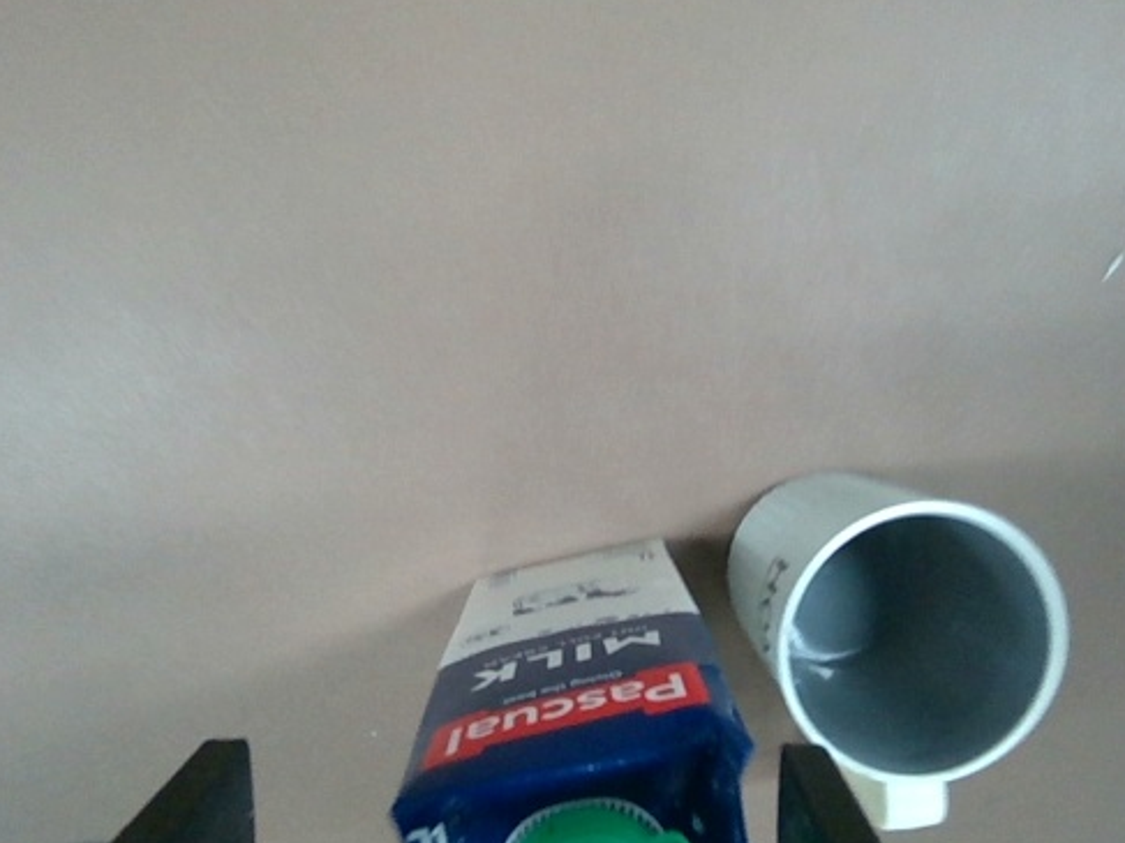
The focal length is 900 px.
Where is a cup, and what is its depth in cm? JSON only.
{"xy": [899, 610], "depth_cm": 34.2}
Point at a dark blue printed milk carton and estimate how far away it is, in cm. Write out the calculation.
Location: (567, 811)
Opposite edges: (396, 805), (743, 765)
Apparent size = √((743 - 396)² + (805 - 765)²) = 349 px
Physical size ≈ 6.2 cm
Distance from the camera = focal length × physical size / apparent size = 900 × 6.2 / 349 = 16.0 cm
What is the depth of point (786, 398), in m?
0.34
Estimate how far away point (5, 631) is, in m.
0.35
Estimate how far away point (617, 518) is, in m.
0.35
